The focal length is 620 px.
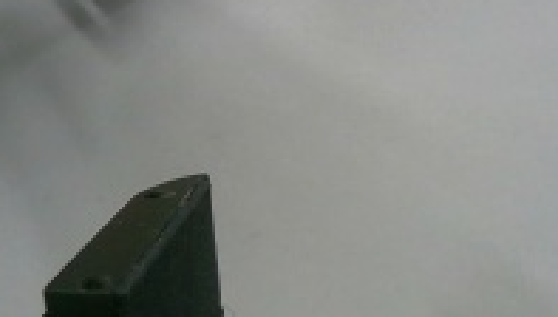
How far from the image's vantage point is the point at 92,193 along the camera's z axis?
10.52 inches

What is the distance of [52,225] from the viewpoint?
264 millimetres

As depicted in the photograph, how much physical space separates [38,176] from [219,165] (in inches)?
3.78

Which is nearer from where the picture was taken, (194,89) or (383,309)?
(383,309)

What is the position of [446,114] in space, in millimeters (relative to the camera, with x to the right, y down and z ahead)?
(59, -16, 215)

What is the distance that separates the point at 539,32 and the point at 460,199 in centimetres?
8.0

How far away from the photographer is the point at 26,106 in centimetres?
34.2

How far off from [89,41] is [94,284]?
307 millimetres

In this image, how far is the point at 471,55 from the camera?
230 millimetres

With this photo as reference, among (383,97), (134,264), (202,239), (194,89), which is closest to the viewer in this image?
(134,264)

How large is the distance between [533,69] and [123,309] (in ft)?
0.60

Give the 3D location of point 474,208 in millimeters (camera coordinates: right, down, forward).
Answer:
(60, 15, 183)

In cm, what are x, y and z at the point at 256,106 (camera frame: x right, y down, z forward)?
(-0.8, -2.1, 26.2)

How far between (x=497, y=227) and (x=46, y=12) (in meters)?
0.33

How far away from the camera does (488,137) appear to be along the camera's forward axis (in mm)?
200

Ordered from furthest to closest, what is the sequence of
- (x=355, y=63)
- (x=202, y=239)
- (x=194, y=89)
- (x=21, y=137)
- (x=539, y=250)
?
(x=21, y=137)
(x=194, y=89)
(x=355, y=63)
(x=539, y=250)
(x=202, y=239)

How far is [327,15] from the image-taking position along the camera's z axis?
0.940 feet

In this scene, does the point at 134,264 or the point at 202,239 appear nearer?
the point at 134,264

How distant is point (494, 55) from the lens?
22.5cm

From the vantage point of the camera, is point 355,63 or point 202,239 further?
point 355,63

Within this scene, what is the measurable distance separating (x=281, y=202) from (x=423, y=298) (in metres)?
0.07

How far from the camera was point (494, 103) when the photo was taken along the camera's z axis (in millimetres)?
209

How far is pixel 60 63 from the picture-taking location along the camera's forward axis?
358 mm
